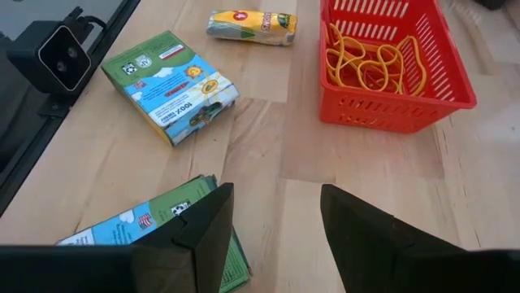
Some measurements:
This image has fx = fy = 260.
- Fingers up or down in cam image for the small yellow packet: up
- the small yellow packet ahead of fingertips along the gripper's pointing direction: 8.2 inches
